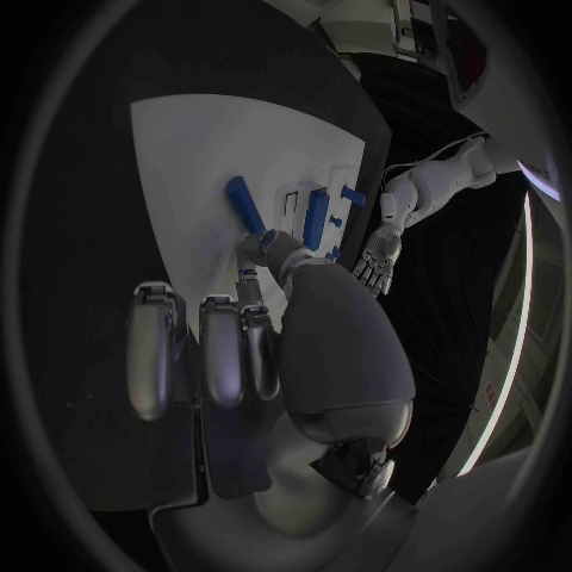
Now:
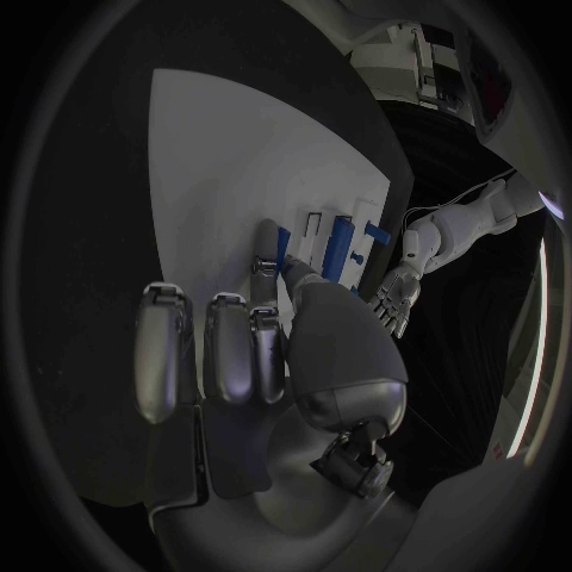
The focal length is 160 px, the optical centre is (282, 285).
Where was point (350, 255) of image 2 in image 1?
[329, 220]
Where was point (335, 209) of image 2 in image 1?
[311, 182]
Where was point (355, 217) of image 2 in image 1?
[330, 185]
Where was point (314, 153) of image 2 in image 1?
[286, 137]
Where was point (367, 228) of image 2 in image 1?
[343, 192]
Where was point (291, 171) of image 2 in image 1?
[267, 160]
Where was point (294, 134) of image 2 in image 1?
[267, 125]
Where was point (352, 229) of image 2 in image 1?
[327, 199]
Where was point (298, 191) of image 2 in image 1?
[275, 176]
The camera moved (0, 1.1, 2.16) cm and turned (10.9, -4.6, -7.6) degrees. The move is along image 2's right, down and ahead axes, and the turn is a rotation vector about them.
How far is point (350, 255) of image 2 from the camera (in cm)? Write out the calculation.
Same point in image 1: (329, 220)
Lens distortion: too large to triangulate
Depth by eye: about 24.8 cm
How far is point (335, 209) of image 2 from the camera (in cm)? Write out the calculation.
Same point in image 1: (311, 182)
Lens distortion: too large to triangulate
Depth by eye: about 17.9 cm
